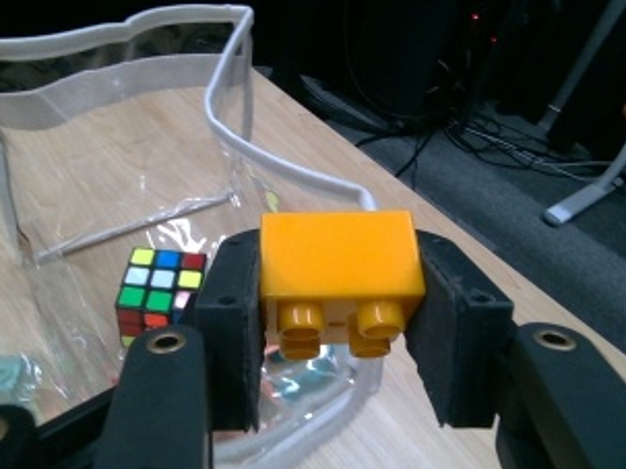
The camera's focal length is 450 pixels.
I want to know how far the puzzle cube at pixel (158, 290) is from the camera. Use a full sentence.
In this image, the depth of the puzzle cube at pixel (158, 290) is roughly 30.9 cm.
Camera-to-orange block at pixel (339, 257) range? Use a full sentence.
In this image, the depth of the orange block at pixel (339, 257) is roughly 9.1 cm.
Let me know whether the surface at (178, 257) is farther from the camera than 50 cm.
no
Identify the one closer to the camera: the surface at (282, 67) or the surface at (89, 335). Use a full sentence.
Of the surface at (282, 67) and the surface at (89, 335), the one in front from the camera's view is the surface at (89, 335).
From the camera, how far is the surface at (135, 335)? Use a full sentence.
From the viewpoint of this photo, the surface at (135, 335) is 31.9 cm away.
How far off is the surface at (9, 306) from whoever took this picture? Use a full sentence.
From the lens, the surface at (9, 306) is about 34.0 cm away.
